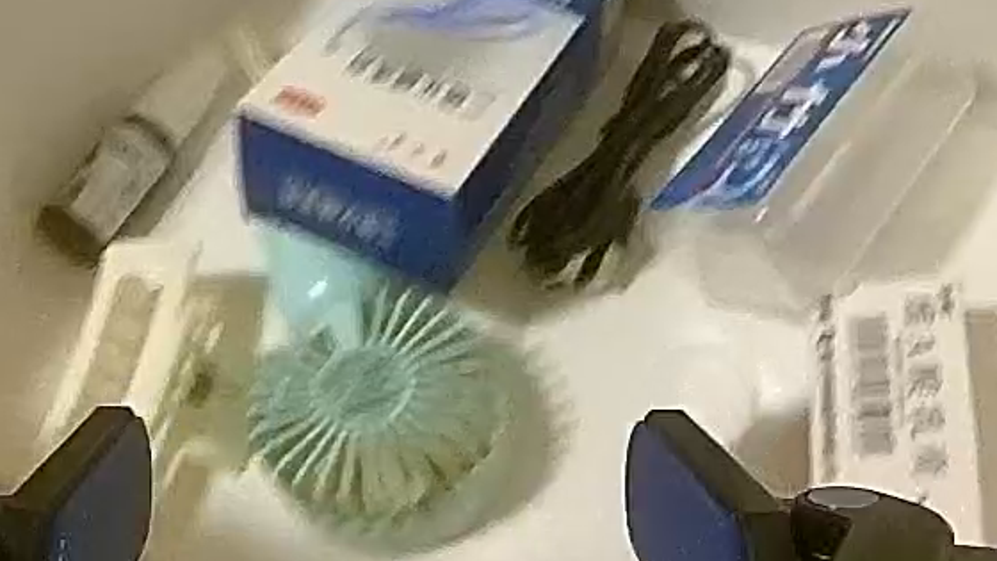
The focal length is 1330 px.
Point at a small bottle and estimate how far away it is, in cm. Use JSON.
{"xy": [159, 129], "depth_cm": 42.6}
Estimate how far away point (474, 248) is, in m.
0.341
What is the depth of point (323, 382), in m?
0.325
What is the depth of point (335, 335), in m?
0.336
